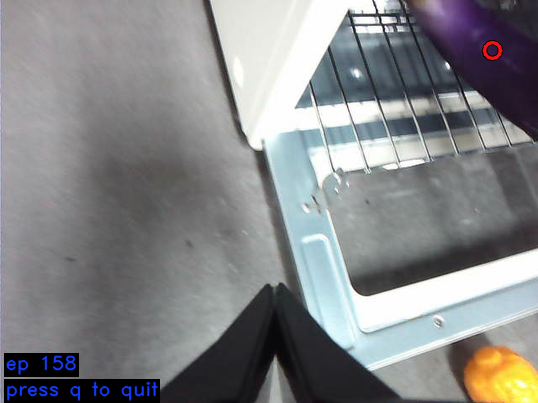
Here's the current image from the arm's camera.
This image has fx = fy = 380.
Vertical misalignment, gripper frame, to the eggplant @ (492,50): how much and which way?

76 mm up

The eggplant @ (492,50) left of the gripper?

no

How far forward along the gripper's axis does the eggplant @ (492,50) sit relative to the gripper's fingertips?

~175 mm

